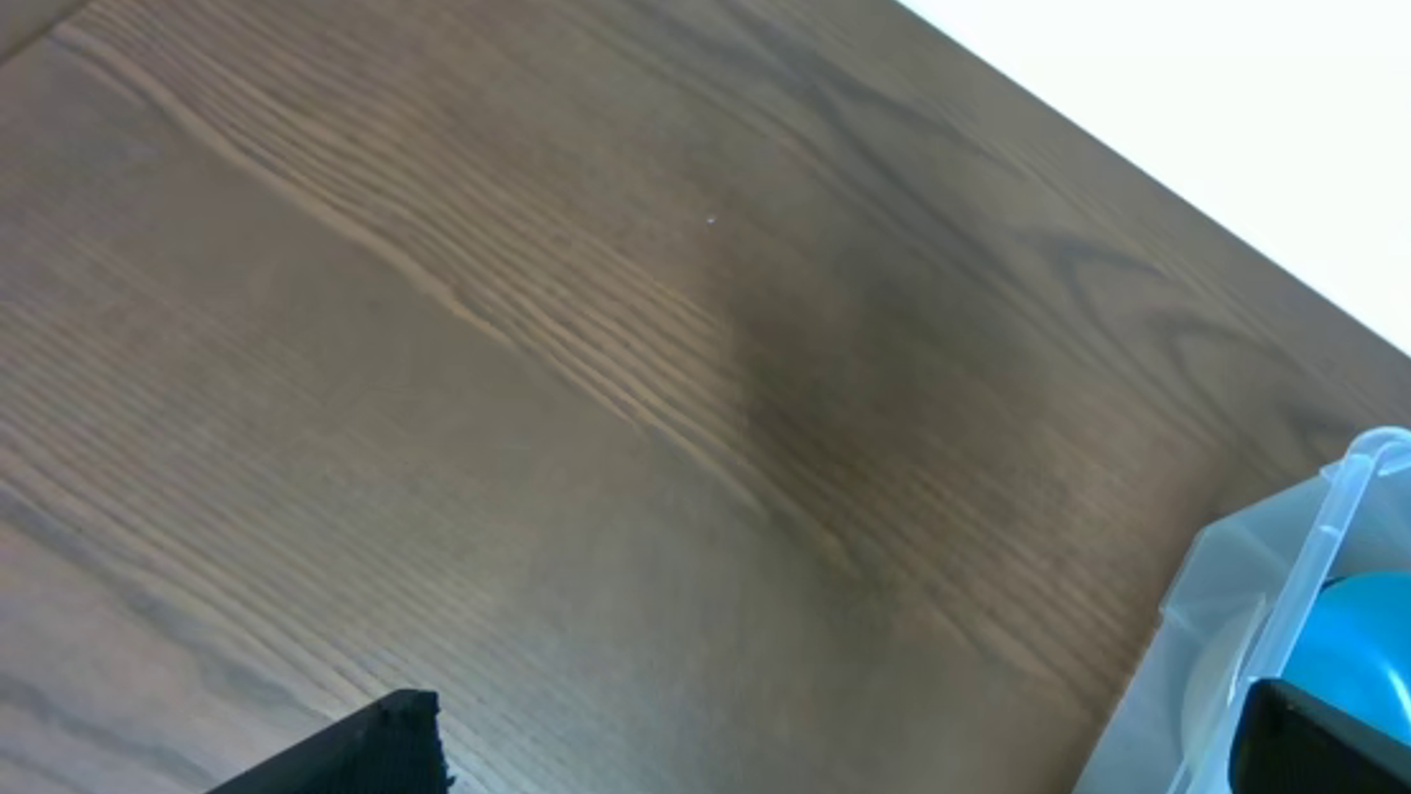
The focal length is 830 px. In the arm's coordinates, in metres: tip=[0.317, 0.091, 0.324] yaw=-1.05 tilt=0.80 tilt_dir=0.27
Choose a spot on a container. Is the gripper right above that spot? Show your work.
Container: pixel (1391, 511)
Going straight down, the gripper lands at: (646, 705)
Error right in the image: about 0.349 m
Error up in the image: about 0.094 m
Image right, in the arm's axes = (cos(yaw), sin(yaw)) = (cos(-1.05), sin(-1.05)) = (0.498, -0.867)
Image up, in the arm's axes = (-sin(yaw), cos(yaw)) = (0.867, 0.498)
Move = error right * image right + error up * image up = 0.349 * (0.498, -0.867) + 0.094 * (0.867, 0.498) = (0.255, -0.256) m
New position = tip + move = (0.317, 0.091) + (0.255, -0.256) = (0.572, -0.165) m
Length of the move = sqrt(0.255^2 + (-0.256)^2) = 0.361 m
Lined up (within 0.02 m)? 0.361 >= 0.02, so no
